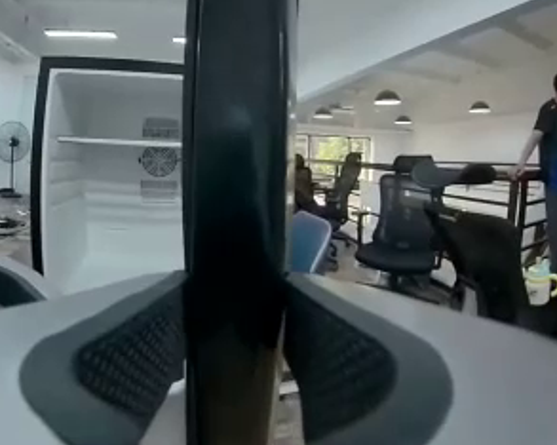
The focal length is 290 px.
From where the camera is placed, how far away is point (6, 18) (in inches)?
103.31

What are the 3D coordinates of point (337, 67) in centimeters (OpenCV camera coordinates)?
(90.9, -215.8, 371.4)

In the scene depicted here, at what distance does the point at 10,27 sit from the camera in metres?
2.789

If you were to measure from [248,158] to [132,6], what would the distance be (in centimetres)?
591.8

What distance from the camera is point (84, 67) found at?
0.353 metres

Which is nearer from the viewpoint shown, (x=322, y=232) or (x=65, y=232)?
(x=65, y=232)

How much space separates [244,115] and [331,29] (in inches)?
177.97

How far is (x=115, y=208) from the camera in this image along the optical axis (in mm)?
612

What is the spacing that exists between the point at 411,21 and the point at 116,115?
3112 millimetres

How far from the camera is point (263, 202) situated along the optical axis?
0.096 m

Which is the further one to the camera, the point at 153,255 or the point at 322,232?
the point at 322,232

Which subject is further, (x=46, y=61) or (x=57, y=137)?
(x=57, y=137)

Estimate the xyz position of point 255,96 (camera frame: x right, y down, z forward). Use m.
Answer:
(-0.007, -0.040, 0.086)

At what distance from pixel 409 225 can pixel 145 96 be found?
2.180 metres

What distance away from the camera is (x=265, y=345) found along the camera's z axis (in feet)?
0.381

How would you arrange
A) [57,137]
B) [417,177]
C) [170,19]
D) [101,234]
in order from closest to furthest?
1. [57,137]
2. [101,234]
3. [417,177]
4. [170,19]

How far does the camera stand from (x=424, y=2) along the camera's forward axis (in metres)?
2.172

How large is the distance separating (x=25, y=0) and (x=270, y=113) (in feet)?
20.291

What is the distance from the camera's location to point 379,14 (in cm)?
274.4

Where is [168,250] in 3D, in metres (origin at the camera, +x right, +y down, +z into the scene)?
(-0.264, 0.076, 0.687)

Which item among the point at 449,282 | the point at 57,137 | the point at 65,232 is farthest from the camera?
the point at 449,282

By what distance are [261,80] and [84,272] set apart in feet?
2.089

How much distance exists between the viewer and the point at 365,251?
6.959 feet
